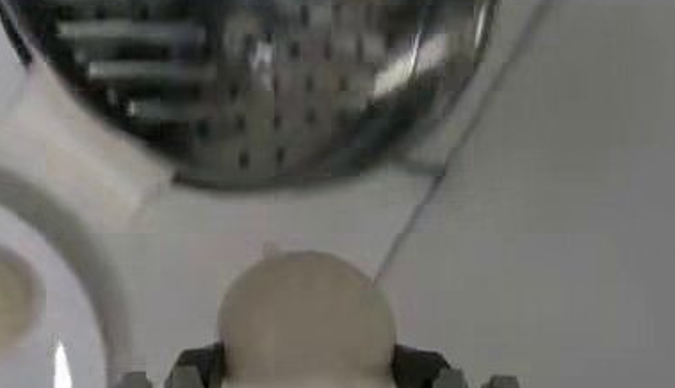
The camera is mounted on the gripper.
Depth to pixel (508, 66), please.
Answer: 63.9 centimeters
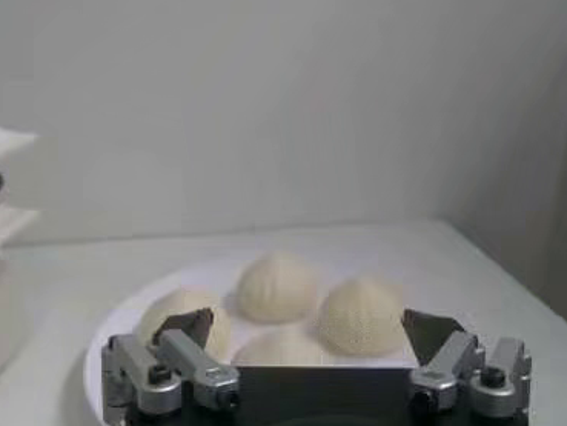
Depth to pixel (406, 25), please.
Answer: 61.2 centimeters
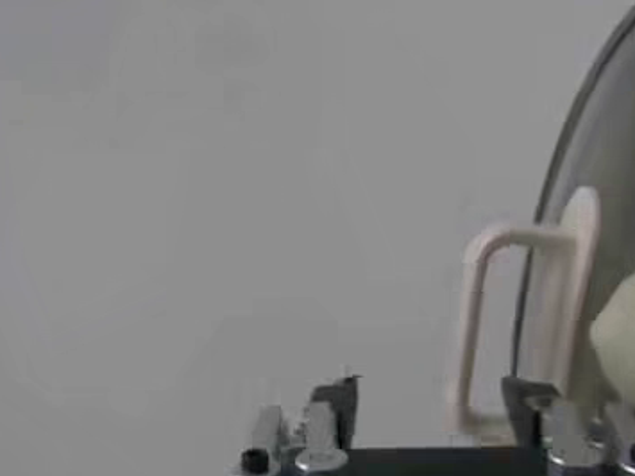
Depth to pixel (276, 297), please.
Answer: 51.7 centimeters
